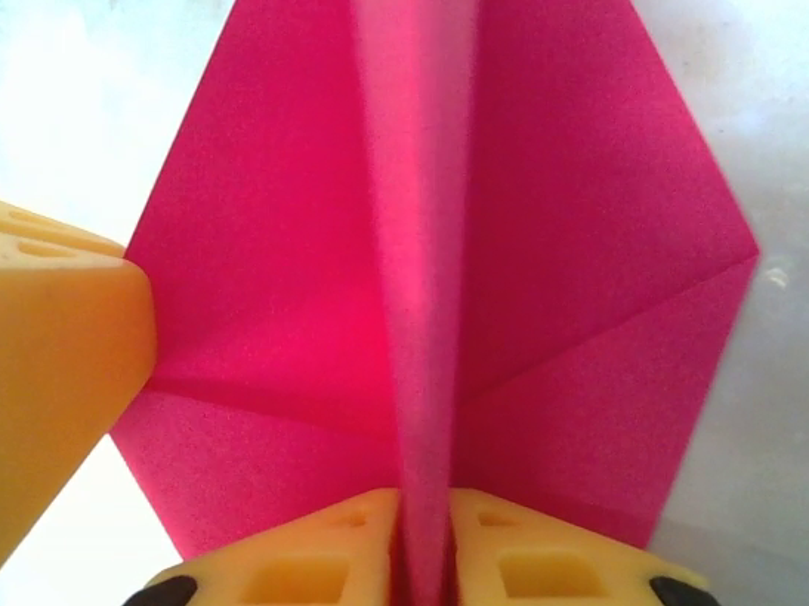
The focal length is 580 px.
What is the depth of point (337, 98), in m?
0.093
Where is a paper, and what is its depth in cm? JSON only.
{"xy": [442, 244], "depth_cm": 9.3}
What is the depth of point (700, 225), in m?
0.076
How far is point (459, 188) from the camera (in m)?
0.092
